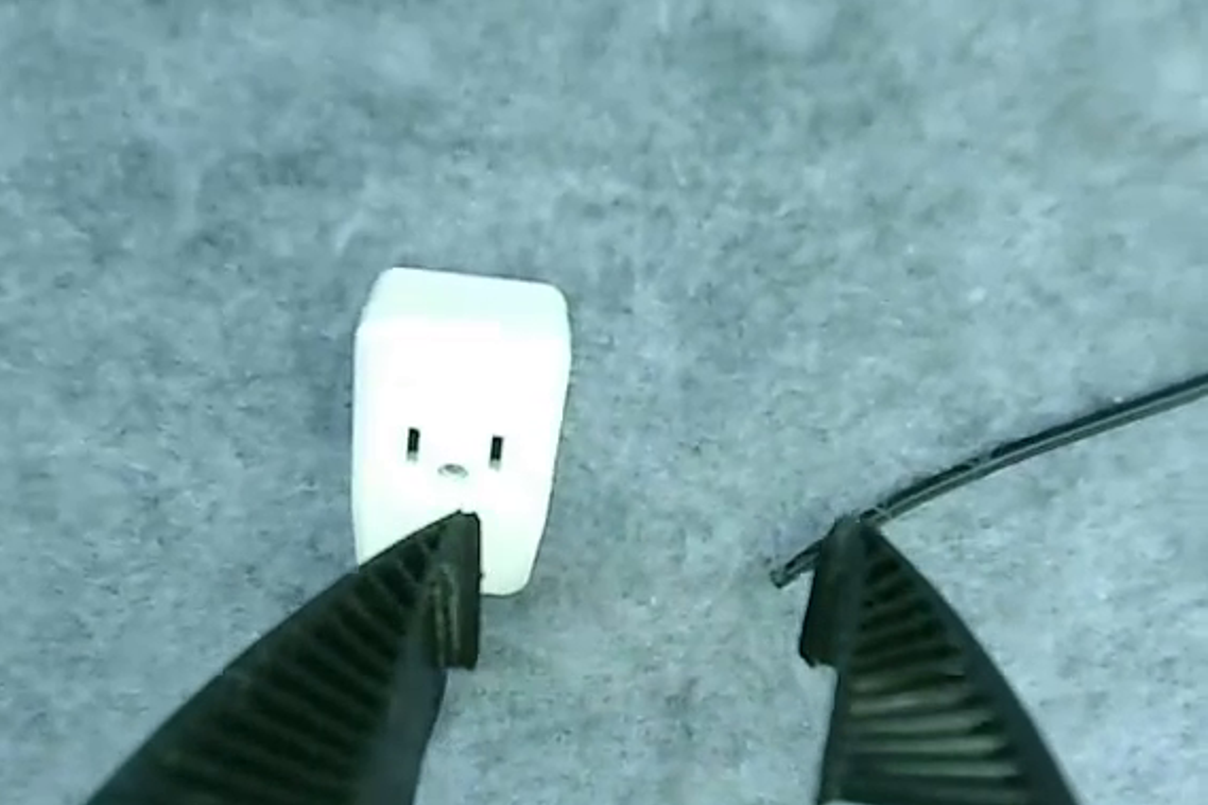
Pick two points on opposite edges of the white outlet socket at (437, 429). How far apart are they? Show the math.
Actual span ≈ 2.9 cm
Edges: (353, 419), (557, 444)
Span in pixels = √((557 - 353)² + (444 - 419)²) = 206 px
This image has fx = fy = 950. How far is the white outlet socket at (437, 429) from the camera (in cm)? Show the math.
Depth = focal length · actual span / span in pixels = 950 · 2.9 / 206 = 13.4 cm
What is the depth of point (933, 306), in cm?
14.8
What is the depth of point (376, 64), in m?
0.13
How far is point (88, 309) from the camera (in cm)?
14.6
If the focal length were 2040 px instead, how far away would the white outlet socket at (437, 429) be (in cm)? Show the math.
Depth = focal length · actual span / span in pixels = 2040 · 2.9 / 206 = 28.7 cm
